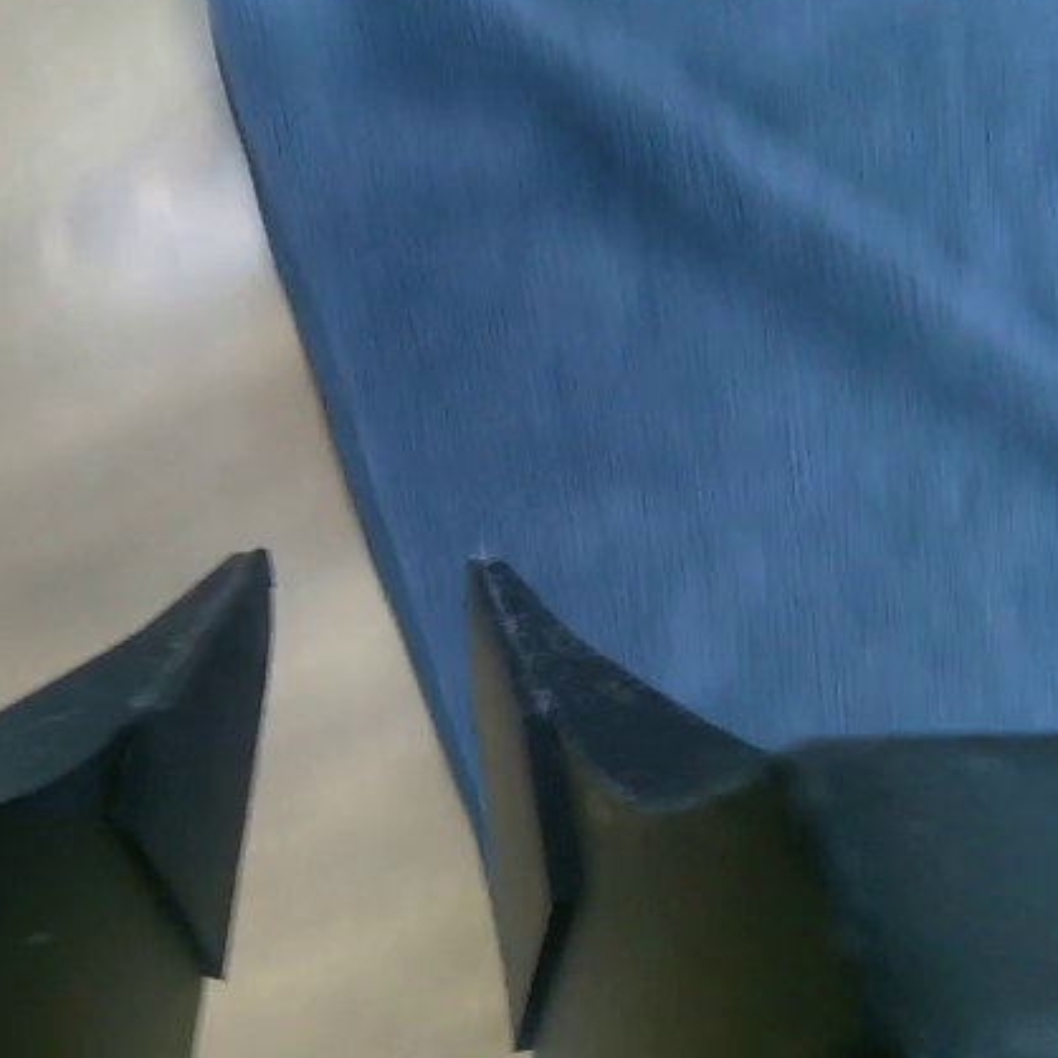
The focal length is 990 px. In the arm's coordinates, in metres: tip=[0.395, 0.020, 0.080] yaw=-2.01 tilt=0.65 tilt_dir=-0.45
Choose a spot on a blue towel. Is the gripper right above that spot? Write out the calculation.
Blue towel: pixel (737, 203)
Spot straight below the gripper: (375, 469)
Offset right in the image ≈ 0.074 m
Offset up in the image ≈ 0.055 m
Image right, in the arm's axes = (cos(yaw), sin(yaw)) = (cos(-2.01), sin(-2.01)) = (-0.425, -0.905)
Image up, in the arm's axes = (-sin(yaw), cos(yaw)) = (0.905, -0.425)
Move = offset right · image right + offset up · image up = 0.074 · (-0.425, -0.905) + 0.055 · (0.905, -0.425) = (0.018, -0.090) m
Target = tip + move = (0.395, 0.020) + (0.018, -0.090) = (0.413, -0.070) m
Length of the move = √(0.018² + (-0.090)²) = 0.092 m
Lined up (within 0.02 m)? 0.092 ≥ 0.02, so no
